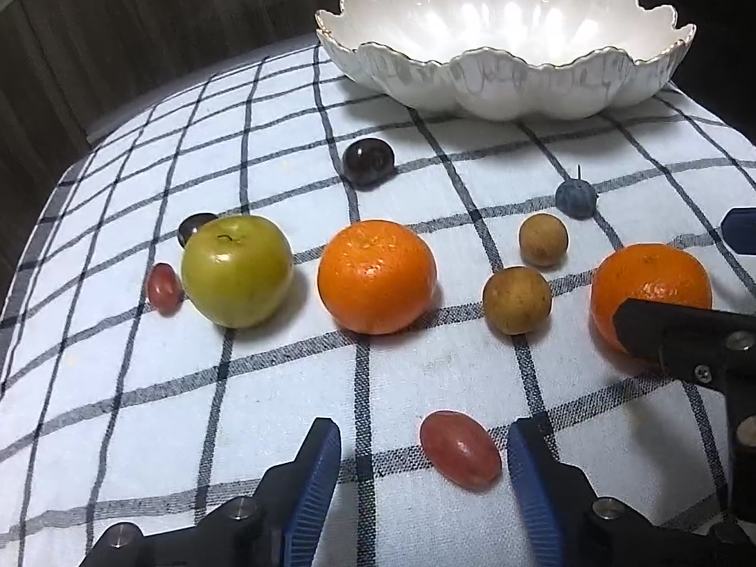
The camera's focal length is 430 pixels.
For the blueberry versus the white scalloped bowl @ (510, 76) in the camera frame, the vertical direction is down.
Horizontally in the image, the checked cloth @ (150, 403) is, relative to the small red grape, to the left.
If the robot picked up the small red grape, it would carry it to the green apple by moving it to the left in the frame.
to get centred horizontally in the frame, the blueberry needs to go left.
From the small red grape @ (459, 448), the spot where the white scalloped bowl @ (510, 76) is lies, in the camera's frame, 3 cm right, 16 cm up and 6 cm forward.
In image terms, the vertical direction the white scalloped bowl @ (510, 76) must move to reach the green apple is down.
